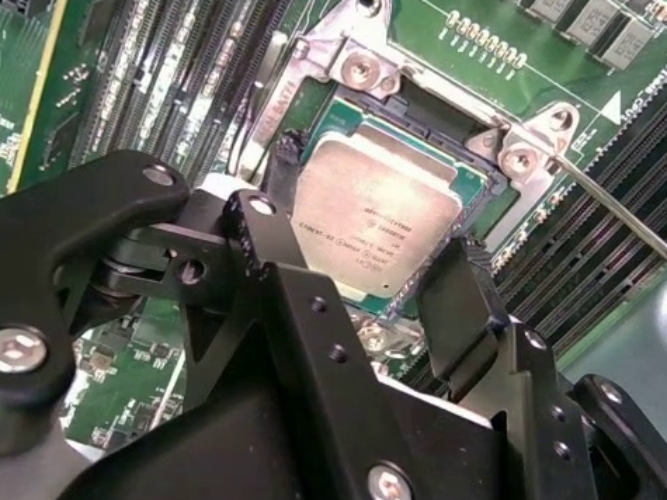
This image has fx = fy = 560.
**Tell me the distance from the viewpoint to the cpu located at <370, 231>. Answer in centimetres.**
14.9

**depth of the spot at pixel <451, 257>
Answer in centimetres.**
14.8

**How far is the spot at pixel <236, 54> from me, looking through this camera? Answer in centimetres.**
12.9

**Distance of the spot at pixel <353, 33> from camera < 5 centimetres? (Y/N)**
N

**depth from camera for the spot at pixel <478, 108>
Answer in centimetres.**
13.3

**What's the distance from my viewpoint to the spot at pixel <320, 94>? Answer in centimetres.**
13.5

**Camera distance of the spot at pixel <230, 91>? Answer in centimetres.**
13.4

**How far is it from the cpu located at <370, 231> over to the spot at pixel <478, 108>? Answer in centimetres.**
4.1

